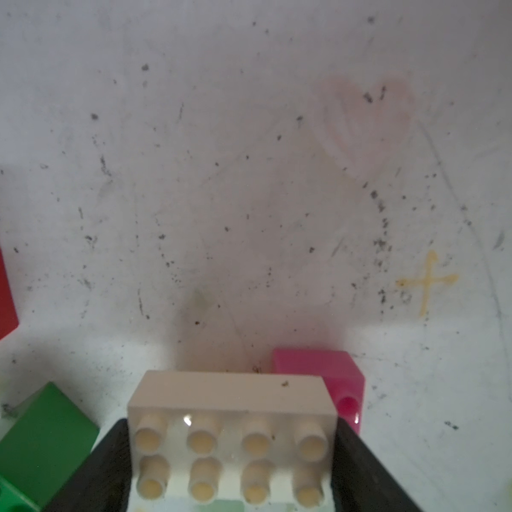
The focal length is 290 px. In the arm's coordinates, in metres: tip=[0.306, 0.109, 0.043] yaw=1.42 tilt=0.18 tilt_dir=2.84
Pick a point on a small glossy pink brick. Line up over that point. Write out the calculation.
Small glossy pink brick: at (311, 358)
Spot straight below the gripper: (233, 431)
Gap right in the image ≈ 0.034 m
Gap up in the image ≈ 0.007 m
Image right, in the arm's axes = (cos(yaw), sin(yaw)) = (cos(1.42), sin(1.42)) = (0.150, 0.989)
Image up, in the arm's axes = (-sin(yaw), cos(yaw)) = (-0.989, 0.150)
Move = gap right · image right + gap up · image up = 0.034 · (0.150, 0.989) + 0.007 · (-0.989, 0.150) = (-0.002, 0.035) m
New position = tip + move = (0.306, 0.109) + (-0.002, 0.035) = (0.304, 0.144) m
Length of the move = √((-0.002)² + 0.035²) = 0.035 m
Already lined up (within 0.02 m)? 0.035 ≥ 0.02, so no
